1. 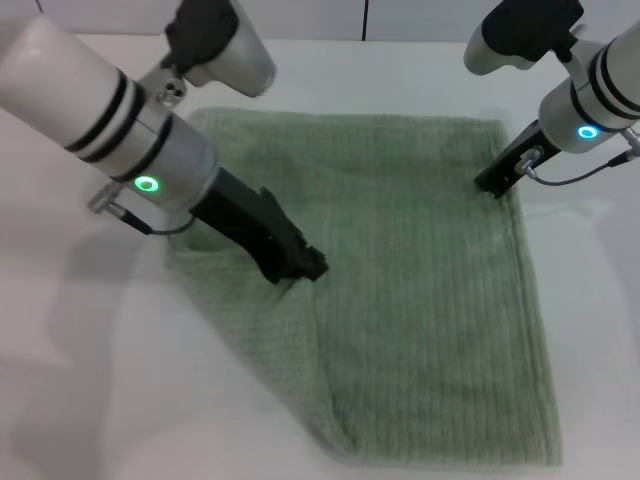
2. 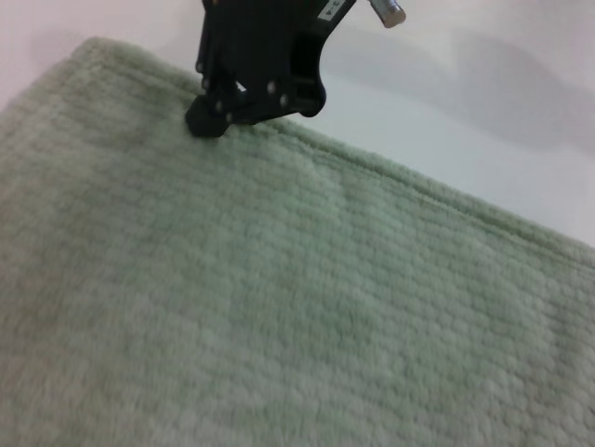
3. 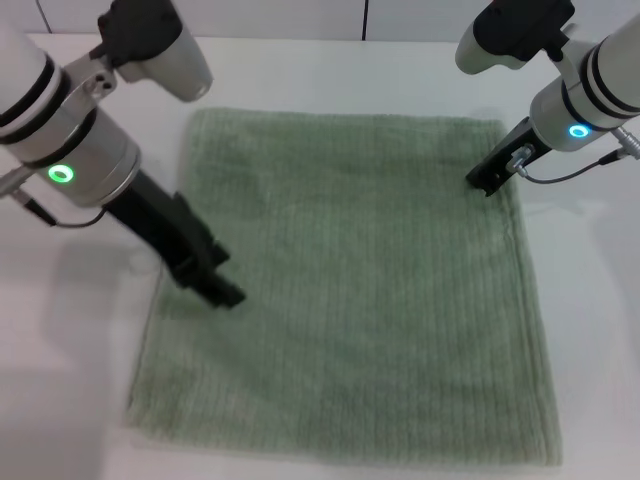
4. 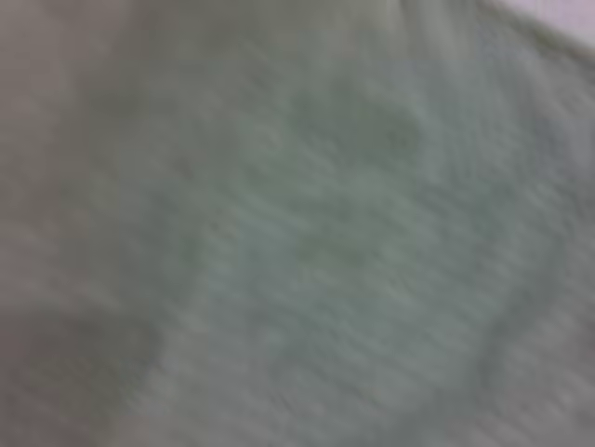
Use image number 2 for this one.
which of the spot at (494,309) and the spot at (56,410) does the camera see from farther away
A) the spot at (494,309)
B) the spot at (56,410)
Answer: A
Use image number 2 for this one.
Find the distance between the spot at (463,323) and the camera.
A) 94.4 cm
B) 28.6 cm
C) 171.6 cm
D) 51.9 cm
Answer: B
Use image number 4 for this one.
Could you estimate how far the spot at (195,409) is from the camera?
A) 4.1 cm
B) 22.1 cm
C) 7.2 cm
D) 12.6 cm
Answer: B
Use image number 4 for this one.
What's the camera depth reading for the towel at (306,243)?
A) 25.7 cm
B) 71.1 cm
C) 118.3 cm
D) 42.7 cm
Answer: A
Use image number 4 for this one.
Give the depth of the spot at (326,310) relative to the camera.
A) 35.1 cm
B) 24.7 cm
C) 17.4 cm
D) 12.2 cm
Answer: B
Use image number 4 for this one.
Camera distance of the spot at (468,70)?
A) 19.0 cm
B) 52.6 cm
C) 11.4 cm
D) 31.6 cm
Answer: D
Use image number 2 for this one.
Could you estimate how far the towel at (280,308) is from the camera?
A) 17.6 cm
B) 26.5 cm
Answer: B
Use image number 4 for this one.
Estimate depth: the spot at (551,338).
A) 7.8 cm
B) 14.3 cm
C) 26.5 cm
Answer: C
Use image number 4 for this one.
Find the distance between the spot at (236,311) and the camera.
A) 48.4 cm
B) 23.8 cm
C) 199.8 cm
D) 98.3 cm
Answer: B
